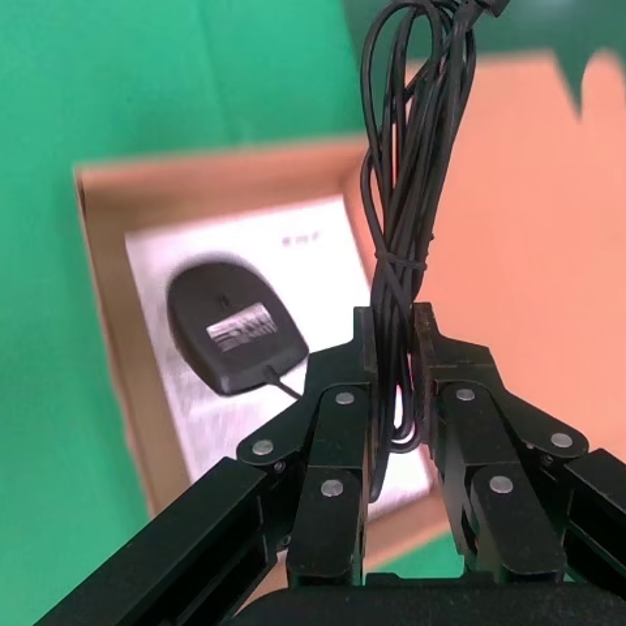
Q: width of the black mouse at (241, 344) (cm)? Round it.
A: Approximately 6 centimetres.
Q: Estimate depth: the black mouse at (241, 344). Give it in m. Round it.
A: About 0.32 metres from the camera.
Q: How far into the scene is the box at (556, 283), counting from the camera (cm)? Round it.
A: Its depth is about 40 centimetres.
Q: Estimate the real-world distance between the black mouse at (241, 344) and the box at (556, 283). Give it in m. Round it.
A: Close to 0.22 metres.
